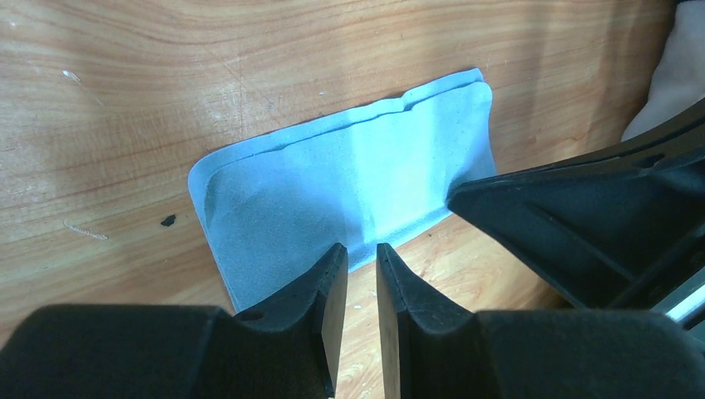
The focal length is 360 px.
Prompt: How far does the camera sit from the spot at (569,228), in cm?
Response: 14.8 centimetres

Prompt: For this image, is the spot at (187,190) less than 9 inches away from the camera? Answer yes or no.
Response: yes

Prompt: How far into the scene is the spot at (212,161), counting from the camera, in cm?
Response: 11.0 centimetres

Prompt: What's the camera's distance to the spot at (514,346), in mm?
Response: 32 millimetres

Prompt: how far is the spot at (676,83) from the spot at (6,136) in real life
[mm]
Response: 351 millimetres

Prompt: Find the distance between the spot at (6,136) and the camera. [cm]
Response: 8.2 centimetres

